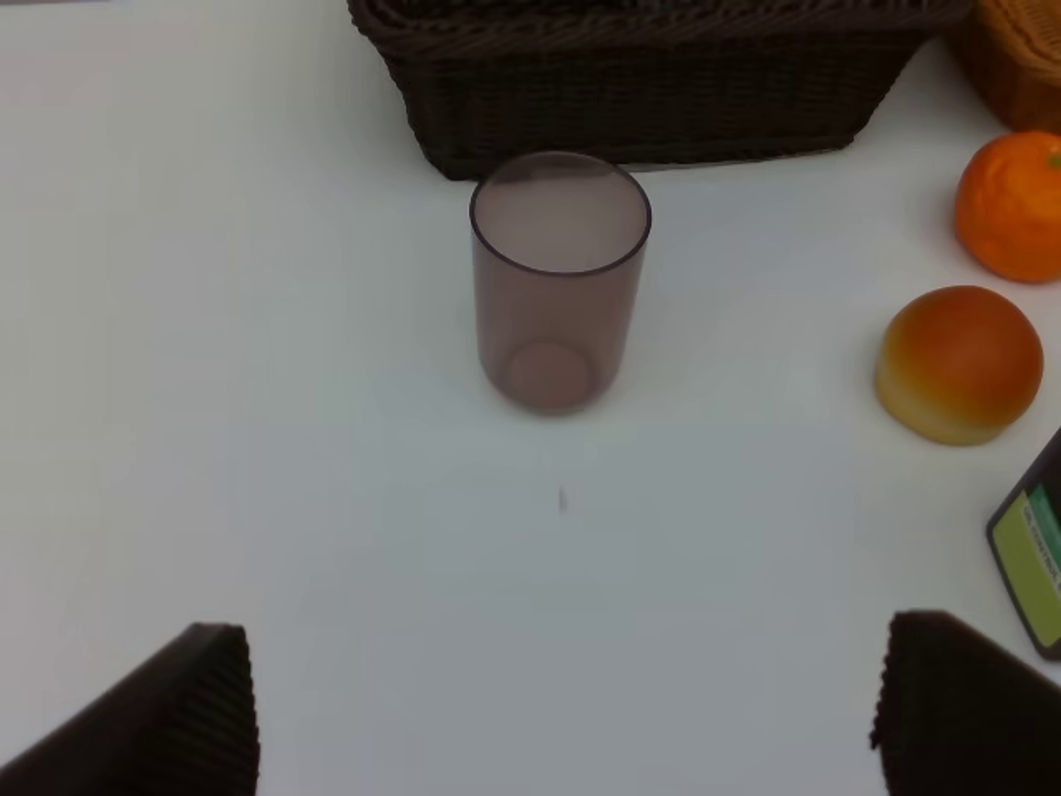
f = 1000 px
Q1. What is the maximum extent of the cup at (x=559, y=279)?
A1. 107 mm

Q2. will need to grip the cup at (x=559, y=279), how wide is it
A2. 64 mm

Q3. How far away from the viewer does the cup at (x=559, y=279) sit?
A3. 352 mm

